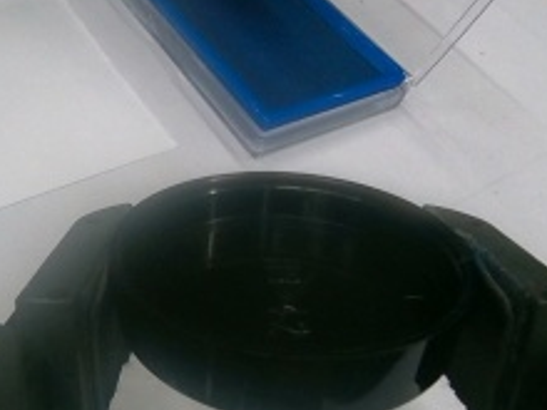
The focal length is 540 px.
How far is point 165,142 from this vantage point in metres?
0.206

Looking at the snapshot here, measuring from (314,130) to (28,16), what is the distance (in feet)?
0.437

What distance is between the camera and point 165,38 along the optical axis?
0.775ft

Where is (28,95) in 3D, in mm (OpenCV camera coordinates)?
(-94, -42, 202)

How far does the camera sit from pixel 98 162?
0.629 ft

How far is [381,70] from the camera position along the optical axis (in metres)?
0.248

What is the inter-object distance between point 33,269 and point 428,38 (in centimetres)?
24.4

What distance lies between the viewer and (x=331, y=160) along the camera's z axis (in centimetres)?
22.6

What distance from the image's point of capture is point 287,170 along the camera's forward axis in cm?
21.5

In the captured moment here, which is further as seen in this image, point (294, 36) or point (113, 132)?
point (294, 36)

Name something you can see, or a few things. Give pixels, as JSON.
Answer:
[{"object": "black round cap", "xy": [292, 294]}]

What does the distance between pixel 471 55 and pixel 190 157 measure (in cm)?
18.6

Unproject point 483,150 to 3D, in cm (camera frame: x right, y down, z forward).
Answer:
(9.6, -2.5, 25.8)

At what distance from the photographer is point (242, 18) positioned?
0.246 m

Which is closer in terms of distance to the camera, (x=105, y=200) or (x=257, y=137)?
(x=105, y=200)

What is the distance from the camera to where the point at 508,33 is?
0.338 meters

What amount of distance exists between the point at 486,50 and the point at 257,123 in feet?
0.575

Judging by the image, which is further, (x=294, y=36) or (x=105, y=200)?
(x=294, y=36)
